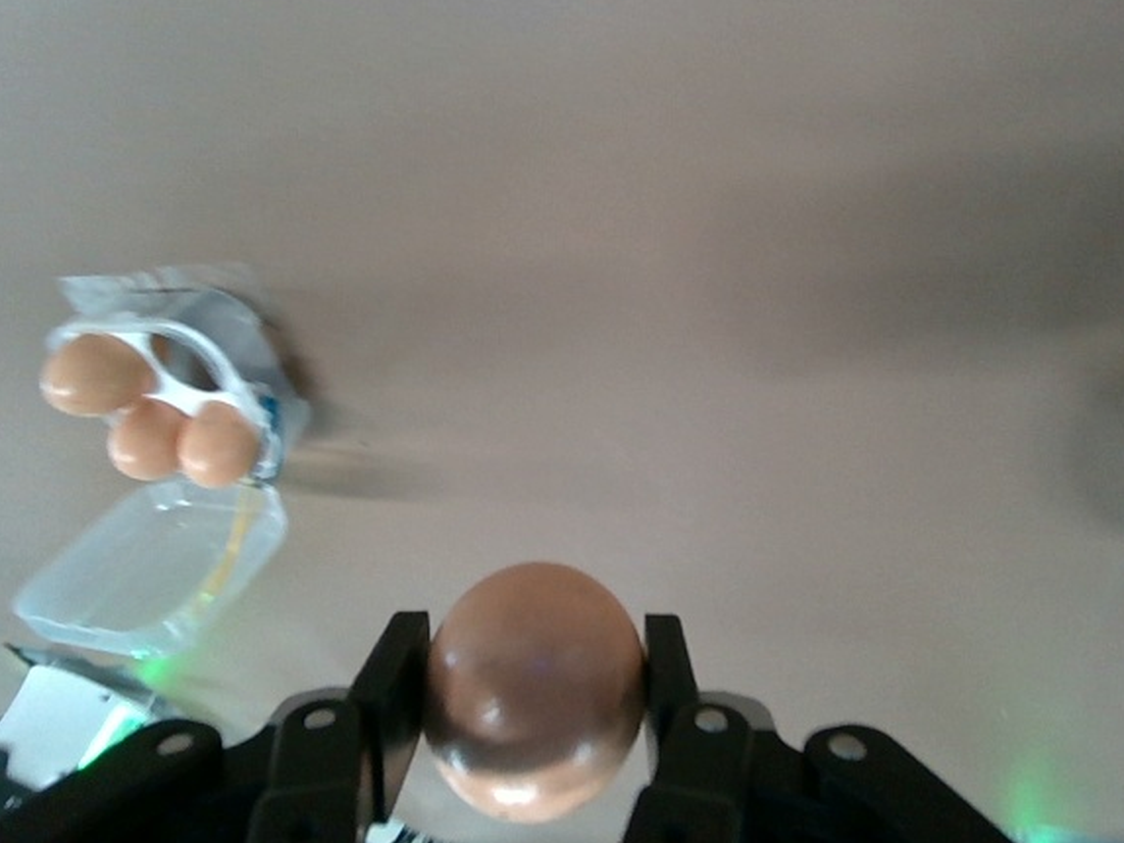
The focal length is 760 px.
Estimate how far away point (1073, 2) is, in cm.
20.2
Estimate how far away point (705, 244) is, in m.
0.280
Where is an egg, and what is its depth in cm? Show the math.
Position in the image: (530, 689)
Opposite edges: (428, 693), (644, 693)
Size in the image = 644 - 428 = 216 px
Real size ≈ 3.6 cm
Depth = focal length * real size / size in the image = 760 * 3.6 / 216 = 12.7 cm
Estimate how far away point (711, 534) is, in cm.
38.7
